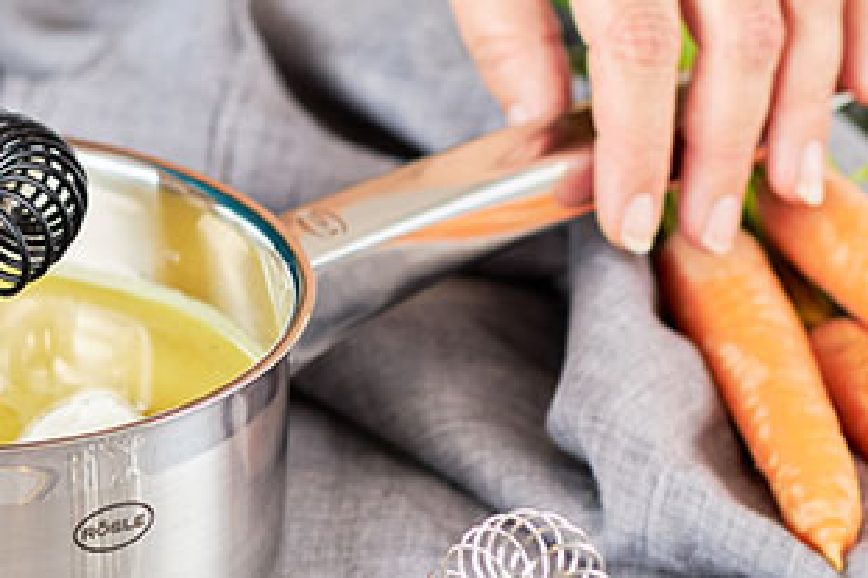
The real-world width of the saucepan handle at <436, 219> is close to 2.5 centimetres.
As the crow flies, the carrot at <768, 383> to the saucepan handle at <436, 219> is 9.0 centimetres.
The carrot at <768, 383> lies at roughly 82.7 centimetres from the camera.
